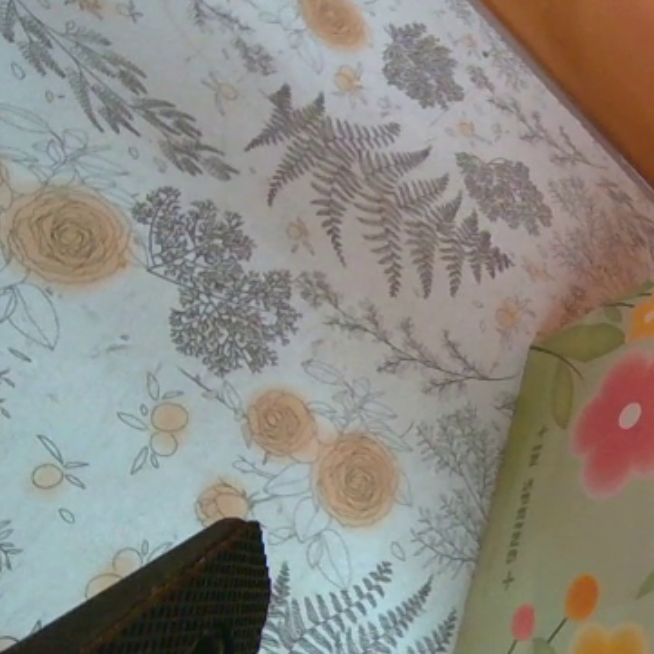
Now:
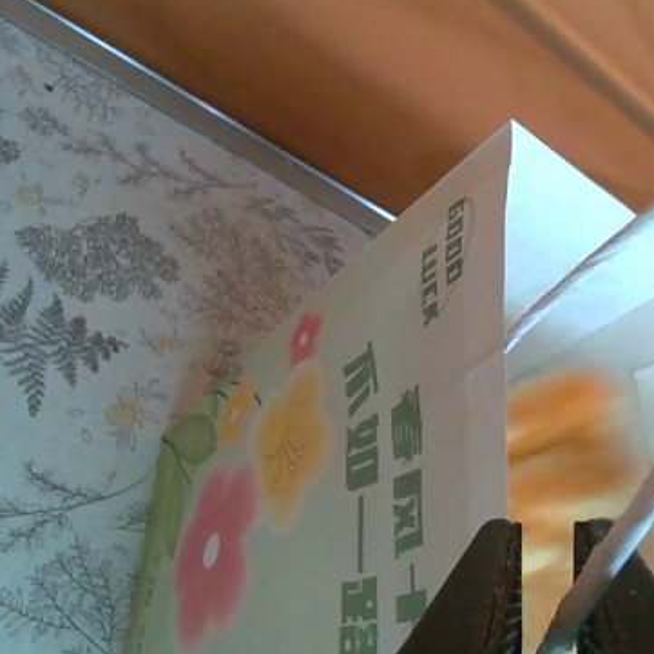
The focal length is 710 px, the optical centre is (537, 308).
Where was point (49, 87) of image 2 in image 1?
[485, 54]
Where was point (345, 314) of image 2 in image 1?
out of view
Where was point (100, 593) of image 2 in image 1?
[479, 454]
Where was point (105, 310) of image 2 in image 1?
[503, 232]
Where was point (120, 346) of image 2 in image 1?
[509, 264]
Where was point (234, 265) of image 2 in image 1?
[587, 228]
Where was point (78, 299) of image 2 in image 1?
[487, 218]
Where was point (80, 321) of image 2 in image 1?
[487, 235]
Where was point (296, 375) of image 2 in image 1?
out of view
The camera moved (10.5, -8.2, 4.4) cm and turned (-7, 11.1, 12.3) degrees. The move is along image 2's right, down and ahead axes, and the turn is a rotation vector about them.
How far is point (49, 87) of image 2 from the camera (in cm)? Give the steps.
In image 1: (485, 54)
Lens distortion: too large to triangulate
Depth by eye ≈ 38.2 cm
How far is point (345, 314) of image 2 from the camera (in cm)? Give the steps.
In image 1: out of view, so can't triangulate
Depth by eye ≈ 23.3 cm
